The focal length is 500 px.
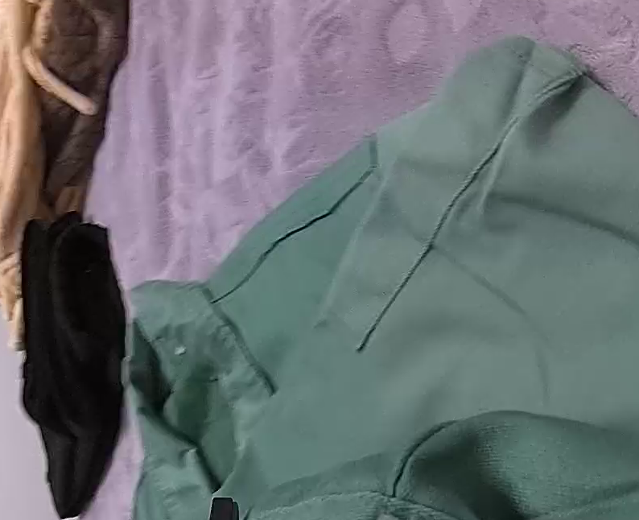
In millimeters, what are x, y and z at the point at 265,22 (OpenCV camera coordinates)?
(-24, -131, 247)

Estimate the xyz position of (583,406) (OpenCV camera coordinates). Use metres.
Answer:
(0.070, 0.033, 0.113)

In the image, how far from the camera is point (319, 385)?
0.191 metres

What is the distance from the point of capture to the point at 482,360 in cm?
13.9

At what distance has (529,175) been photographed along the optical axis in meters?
0.122

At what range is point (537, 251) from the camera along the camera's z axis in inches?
4.98

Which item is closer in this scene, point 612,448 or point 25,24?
point 612,448

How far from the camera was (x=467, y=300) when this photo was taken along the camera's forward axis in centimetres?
14.4

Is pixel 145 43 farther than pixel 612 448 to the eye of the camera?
Yes

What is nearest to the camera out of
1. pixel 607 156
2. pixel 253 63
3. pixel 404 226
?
pixel 607 156

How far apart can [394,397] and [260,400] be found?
0.311 feet

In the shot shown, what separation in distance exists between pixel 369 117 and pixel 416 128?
53 mm

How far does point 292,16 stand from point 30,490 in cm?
161.9

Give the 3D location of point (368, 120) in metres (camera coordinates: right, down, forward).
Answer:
(0.020, -0.056, 0.193)

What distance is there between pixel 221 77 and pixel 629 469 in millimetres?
279

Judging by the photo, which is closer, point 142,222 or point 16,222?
point 142,222

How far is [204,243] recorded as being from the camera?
29.7 centimetres

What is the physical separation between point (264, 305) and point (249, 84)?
0.123 meters

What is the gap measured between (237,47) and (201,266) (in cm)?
13.6

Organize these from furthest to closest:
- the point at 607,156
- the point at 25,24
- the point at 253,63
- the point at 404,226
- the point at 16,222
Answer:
the point at 16,222 > the point at 25,24 > the point at 253,63 > the point at 404,226 > the point at 607,156

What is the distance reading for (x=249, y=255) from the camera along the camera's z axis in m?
0.235

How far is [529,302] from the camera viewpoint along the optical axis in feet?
0.421

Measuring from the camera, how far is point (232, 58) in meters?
0.273
